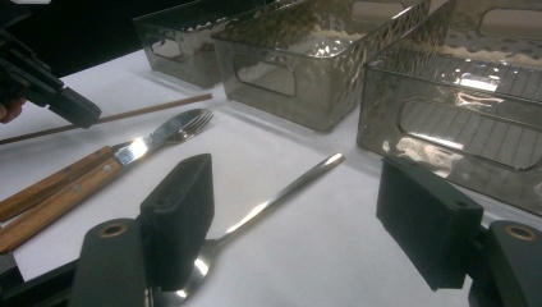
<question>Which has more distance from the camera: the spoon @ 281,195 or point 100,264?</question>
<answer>the spoon @ 281,195</answer>
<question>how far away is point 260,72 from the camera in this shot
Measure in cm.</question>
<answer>29.1 cm</answer>
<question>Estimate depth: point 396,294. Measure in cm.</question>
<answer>15.3 cm</answer>
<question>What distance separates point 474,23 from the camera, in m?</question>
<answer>0.350 m</answer>
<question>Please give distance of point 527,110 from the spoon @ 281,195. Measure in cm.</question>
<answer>15.9 cm</answer>
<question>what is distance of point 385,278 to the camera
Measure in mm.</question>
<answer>161 mm</answer>
